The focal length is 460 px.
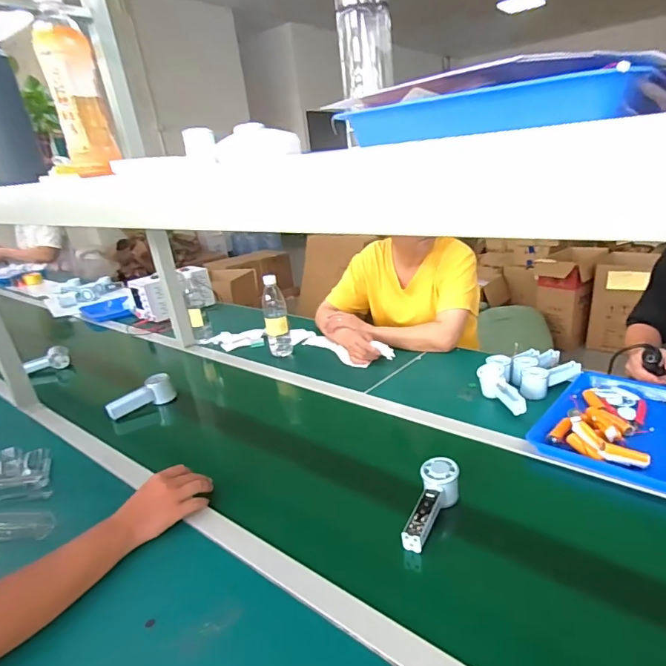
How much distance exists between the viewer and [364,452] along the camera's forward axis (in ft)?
4.614

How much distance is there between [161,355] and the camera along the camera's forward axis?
188.9cm

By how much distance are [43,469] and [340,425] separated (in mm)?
755

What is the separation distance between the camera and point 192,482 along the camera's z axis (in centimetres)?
73.5

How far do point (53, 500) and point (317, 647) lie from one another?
0.582 m

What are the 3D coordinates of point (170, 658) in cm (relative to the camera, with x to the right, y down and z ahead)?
(-18.7, 38.0, 51.5)

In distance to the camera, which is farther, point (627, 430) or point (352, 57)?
point (627, 430)

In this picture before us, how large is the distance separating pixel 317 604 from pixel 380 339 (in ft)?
2.786

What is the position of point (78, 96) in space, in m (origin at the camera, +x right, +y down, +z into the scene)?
(-0.338, -0.311, 0.692)

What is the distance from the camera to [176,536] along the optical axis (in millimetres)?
697

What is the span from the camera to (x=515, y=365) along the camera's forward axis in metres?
1.012

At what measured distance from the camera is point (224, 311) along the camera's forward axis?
199.1 cm

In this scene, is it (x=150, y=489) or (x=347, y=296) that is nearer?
(x=150, y=489)

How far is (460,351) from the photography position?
1.238 metres

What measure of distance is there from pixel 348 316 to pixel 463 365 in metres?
0.397

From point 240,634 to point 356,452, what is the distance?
915 millimetres

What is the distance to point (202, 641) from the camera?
52.3cm

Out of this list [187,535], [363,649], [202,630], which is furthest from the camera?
[187,535]

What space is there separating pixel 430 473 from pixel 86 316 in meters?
1.859

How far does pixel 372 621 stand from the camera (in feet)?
1.626

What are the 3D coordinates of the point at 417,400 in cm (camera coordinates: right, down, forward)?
(19.9, 16.4, 104.3)

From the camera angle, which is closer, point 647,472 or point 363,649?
point 363,649

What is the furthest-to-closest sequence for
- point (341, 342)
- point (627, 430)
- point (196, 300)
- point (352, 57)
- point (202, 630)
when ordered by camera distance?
point (196, 300), point (341, 342), point (627, 430), point (352, 57), point (202, 630)
